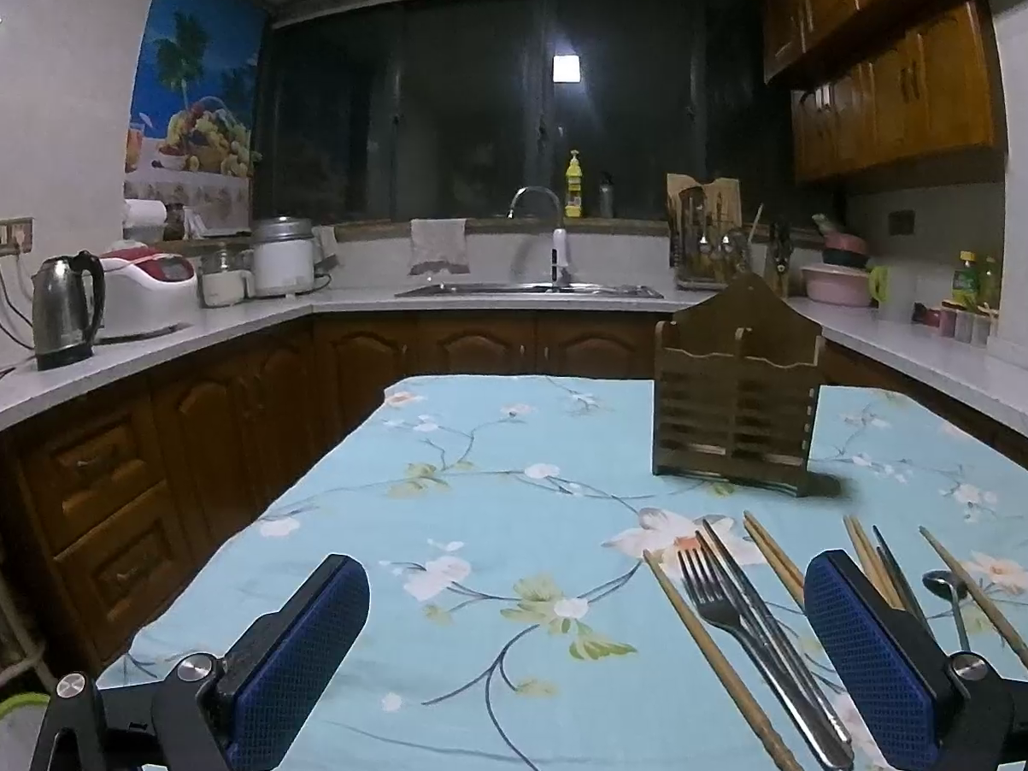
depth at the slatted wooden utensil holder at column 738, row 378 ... 432 millimeters
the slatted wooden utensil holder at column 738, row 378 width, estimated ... 143 millimeters
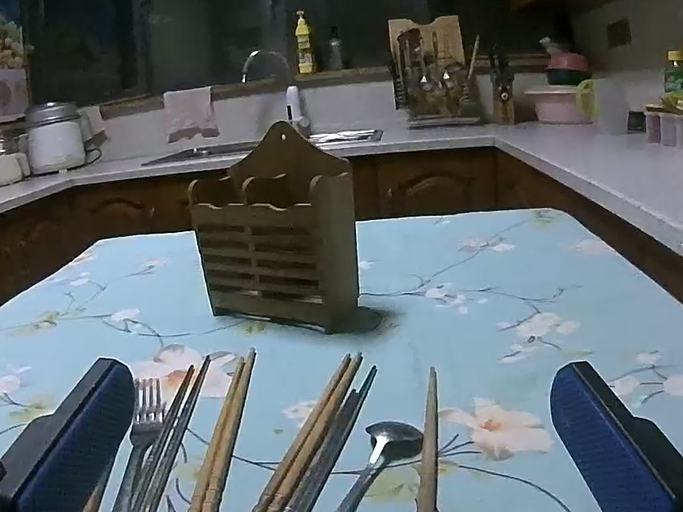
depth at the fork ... 326 millimeters
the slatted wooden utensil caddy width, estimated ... 157 millimeters
